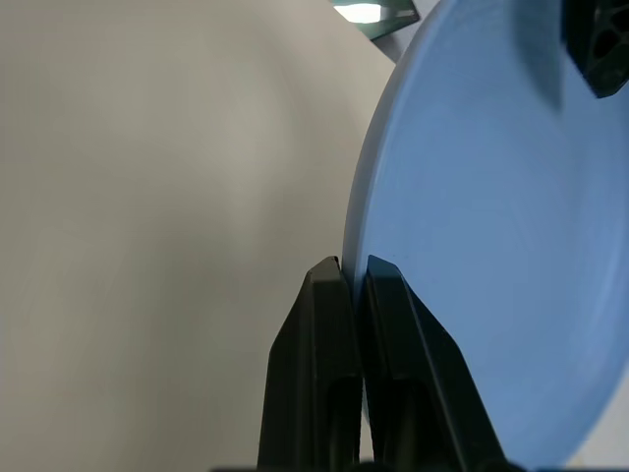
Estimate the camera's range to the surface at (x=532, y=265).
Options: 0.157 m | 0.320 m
0.157 m
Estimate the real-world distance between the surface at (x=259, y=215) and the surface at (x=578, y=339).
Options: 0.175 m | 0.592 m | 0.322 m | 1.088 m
0.175 m
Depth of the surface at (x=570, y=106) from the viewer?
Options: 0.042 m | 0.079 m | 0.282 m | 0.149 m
0.149 m
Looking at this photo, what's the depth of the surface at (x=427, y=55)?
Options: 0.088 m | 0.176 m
0.088 m
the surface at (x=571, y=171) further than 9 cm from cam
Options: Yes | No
Yes
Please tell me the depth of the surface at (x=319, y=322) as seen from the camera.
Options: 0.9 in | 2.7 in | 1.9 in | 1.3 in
2.7 in
